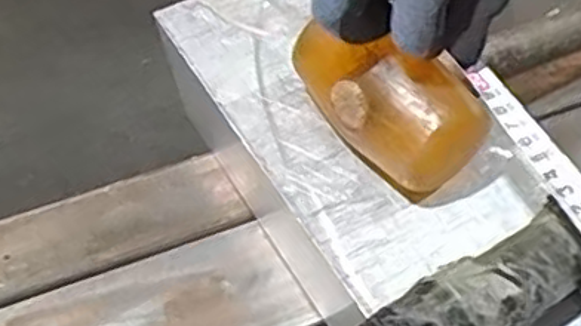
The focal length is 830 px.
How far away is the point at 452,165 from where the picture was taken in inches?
17.83

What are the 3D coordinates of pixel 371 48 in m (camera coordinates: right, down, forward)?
(0.041, -0.060, 0.443)

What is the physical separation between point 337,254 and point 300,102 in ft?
0.35

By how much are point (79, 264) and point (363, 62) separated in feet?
0.66

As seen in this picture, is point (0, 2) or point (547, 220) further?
point (0, 2)

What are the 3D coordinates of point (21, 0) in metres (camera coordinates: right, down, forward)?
(-0.523, -0.317, 1.587)

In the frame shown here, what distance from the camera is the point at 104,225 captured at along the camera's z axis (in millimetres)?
498

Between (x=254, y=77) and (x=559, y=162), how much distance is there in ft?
0.63

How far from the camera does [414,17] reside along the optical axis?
395 mm

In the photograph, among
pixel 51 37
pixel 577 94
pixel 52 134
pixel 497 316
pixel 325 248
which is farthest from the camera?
pixel 51 37

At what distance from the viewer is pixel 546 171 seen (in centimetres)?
40.0

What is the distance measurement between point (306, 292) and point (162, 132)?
966 millimetres

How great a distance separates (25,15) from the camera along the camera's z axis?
1.56 metres

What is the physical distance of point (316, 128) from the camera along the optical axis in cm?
49.1

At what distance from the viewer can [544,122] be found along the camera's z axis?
583 millimetres

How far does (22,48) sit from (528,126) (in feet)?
4.17

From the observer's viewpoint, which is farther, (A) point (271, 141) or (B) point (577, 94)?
(B) point (577, 94)

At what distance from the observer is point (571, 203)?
392 mm

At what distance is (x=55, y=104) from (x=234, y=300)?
1.00 m

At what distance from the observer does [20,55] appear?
1.49 m

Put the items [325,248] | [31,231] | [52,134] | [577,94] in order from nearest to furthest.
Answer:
[325,248]
[31,231]
[577,94]
[52,134]

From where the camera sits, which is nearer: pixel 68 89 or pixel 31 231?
pixel 31 231

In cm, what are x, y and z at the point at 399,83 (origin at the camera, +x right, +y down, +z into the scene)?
(5.5, -4.0, 43.3)
